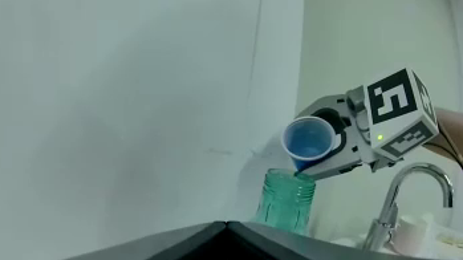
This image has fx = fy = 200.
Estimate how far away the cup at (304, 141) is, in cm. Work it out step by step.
Physical size: about 7.7 cm
Opposite edges: (286, 153), (330, 125)
Size in pixels = sqrt((330 - 286)^2 + (153 - 125)^2) = 52 px
Distance from the camera = focal length * physical size / size in pixels = 200 * 7.7 / 52 = 29.6 cm
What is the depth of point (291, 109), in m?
0.37
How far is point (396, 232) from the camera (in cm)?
40.5
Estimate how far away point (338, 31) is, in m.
0.56
